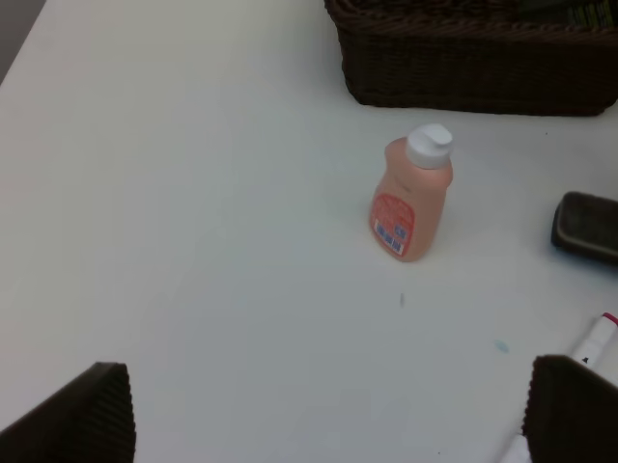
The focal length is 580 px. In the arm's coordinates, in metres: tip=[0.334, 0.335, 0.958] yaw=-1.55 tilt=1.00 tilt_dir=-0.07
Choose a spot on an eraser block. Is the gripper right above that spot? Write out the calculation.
Eraser block: at (586, 227)
Where the gripper would land: below the picture
Error right in the picture: about 0.236 m
Error up in the picture: about 0.208 m
Picture right, in the arm's axes = (cos(yaw), sin(yaw)) = (cos(-1.55), sin(-1.55)) = (0.021, -1.000)
Picture up, in the arm's axes = (-sin(yaw), cos(yaw)) = (1.000, 0.021)
Move = error right * picture right + error up * picture up = 0.236 * (0.021, -1.000) + 0.208 * (1.000, 0.021) = (0.213, -0.232) m
New position = tip + move = (0.334, 0.335) + (0.213, -0.232) = (0.547, 0.103) m
Length of the move = sqrt(0.213^2 + (-0.232)^2) = 0.315 m
Lined up (within 0.02 m)? 0.315 >= 0.02, so no
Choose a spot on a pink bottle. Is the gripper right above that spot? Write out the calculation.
Pink bottle: at (412, 198)
Where the gripper would land: below the picture
Error right in the picture: about 0.087 m
Error up in the picture: about 0.186 m
Picture right, in the arm's axes = (cos(yaw), sin(yaw)) = (cos(-1.55), sin(-1.55)) = (0.021, -1.000)
Picture up, in the arm's axes = (-sin(yaw), cos(yaw)) = (1.000, 0.021)
Move = error right * picture right + error up * picture up = 0.087 * (0.021, -1.000) + 0.186 * (1.000, 0.021) = (0.188, -0.083) m
New position = tip + move = (0.334, 0.335) + (0.188, -0.083) = (0.522, 0.252) m
Length of the move = sqrt(0.188^2 + (-0.083)^2) = 0.206 m
Lined up (within 0.02 m)? 0.206 >= 0.02, so no
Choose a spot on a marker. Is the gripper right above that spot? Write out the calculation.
Marker: at (591, 340)
Where the gripper would land: below the picture
Error right in the picture: about 0.215 m
Error up in the picture: about 0.117 m
Picture right, in the arm's axes = (cos(yaw), sin(yaw)) = (cos(-1.55), sin(-1.55)) = (0.021, -1.000)
Picture up, in the arm's axes = (-sin(yaw), cos(yaw)) = (1.000, 0.021)
Move = error right * picture right + error up * picture up = 0.215 * (0.021, -1.000) + 0.117 * (1.000, 0.021) = (0.122, -0.213) m
New position = tip + move = (0.334, 0.335) + (0.122, -0.213) = (0.456, 0.122) m
Length of the move = sqrt(0.122^2 + (-0.213)^2) = 0.245 m
Lined up (within 0.02 m)? 0.245 >= 0.02, so no
